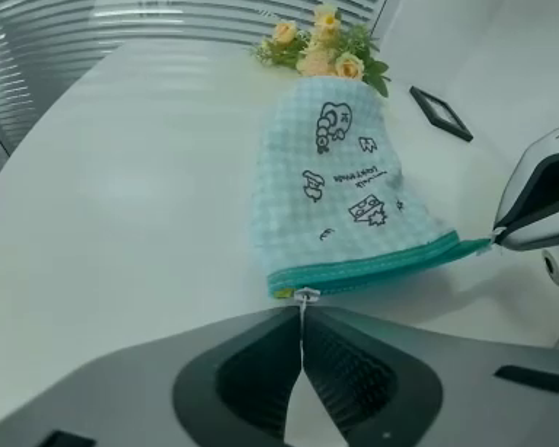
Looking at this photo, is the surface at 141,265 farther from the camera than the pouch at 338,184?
Nope.

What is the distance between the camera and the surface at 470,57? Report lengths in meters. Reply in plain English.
Looking through the camera, the surface at 470,57 is about 0.347 meters away.

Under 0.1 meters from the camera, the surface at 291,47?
Nope.

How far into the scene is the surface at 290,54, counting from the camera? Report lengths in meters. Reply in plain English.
From the lens, the surface at 290,54 is about 0.299 meters away.

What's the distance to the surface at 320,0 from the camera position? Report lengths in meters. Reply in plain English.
The surface at 320,0 is at a depth of 0.307 meters.

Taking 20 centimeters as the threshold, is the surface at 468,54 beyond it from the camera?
Yep.

